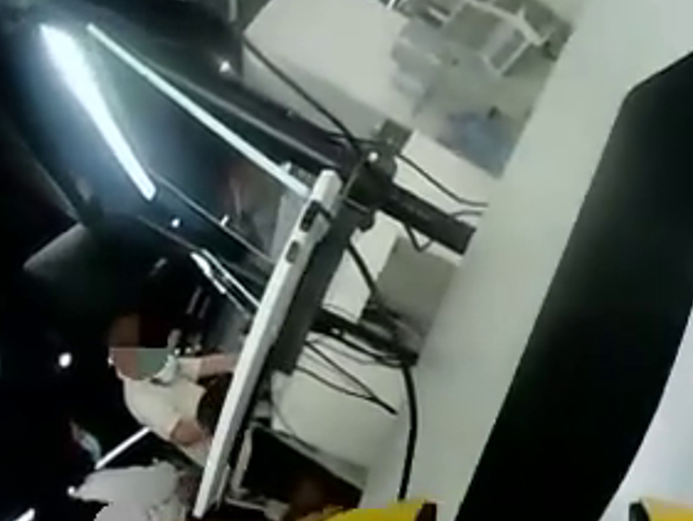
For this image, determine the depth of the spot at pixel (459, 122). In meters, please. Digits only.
3.846
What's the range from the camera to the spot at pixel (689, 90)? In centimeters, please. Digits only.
20.1
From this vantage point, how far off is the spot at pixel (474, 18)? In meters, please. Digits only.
2.812
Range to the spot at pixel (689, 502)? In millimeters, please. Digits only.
100
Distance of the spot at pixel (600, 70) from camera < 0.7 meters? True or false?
True.
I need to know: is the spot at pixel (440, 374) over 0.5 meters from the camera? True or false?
False.
